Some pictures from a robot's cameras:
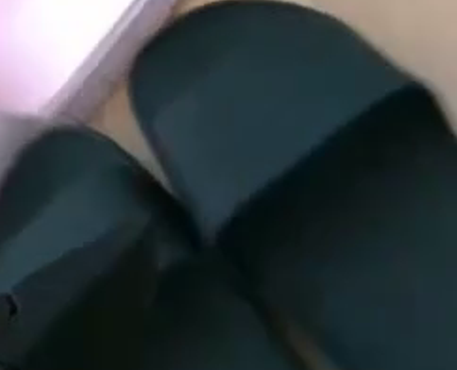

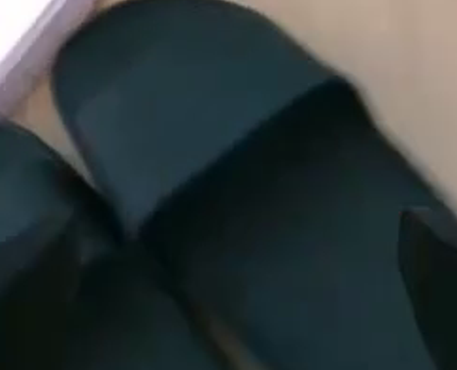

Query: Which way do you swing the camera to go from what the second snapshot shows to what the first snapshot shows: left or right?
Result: left
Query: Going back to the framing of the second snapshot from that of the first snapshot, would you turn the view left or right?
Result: right
